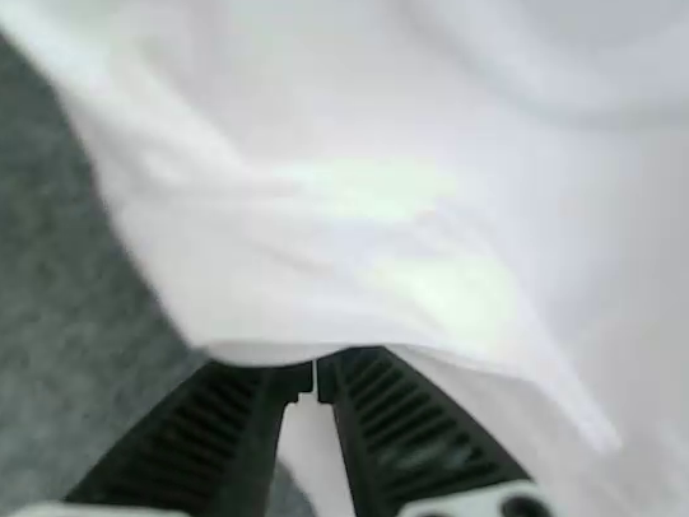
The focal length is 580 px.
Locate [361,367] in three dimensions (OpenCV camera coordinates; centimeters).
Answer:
(0.3, 2.1, 11.0)

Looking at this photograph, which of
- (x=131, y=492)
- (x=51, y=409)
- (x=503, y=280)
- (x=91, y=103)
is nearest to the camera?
(x=131, y=492)

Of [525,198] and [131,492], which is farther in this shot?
[525,198]

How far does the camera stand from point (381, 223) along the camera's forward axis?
13.2cm

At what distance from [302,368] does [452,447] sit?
0.127ft

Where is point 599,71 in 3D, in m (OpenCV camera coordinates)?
(0.053, -0.039, 0.121)

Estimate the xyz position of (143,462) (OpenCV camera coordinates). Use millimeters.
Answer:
(-30, 30, 87)

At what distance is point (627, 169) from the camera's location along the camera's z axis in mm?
131

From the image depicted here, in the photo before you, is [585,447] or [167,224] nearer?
[167,224]

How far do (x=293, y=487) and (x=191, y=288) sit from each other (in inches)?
2.80

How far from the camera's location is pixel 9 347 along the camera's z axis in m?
0.158

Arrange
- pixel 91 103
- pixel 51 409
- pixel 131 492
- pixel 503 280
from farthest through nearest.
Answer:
pixel 51 409 → pixel 503 280 → pixel 91 103 → pixel 131 492

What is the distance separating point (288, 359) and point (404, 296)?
0.036m

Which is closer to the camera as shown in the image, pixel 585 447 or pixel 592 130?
pixel 592 130

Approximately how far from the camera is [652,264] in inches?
5.55

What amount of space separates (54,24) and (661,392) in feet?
0.551

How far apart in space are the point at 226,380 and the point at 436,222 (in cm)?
6.0

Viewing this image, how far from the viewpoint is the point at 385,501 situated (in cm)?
8.2

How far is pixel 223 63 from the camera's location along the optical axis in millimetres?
119

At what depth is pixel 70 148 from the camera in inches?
5.14

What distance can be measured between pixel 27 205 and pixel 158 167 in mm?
37

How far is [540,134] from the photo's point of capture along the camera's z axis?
0.127 m

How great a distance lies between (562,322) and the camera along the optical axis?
0.147 metres
